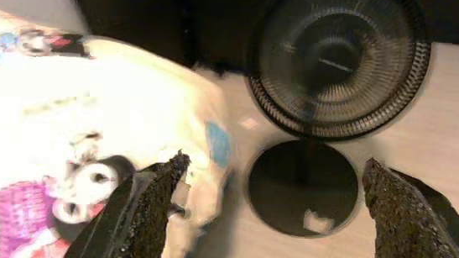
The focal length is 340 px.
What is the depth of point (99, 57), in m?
0.705
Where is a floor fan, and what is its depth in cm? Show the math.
Pixel: (338, 52)
Endpoints: (250, 41), (393, 119)
Size in pixels = sqrt((393 - 250)^2 + (119 - 41)^2) = 163 px
Physical size: about 31.5 cm
Distance from the camera = focal length * physical size / size in pixels = 340 * 31.5 / 163 = 65.7 cm
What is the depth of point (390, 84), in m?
0.658
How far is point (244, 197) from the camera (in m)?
1.022
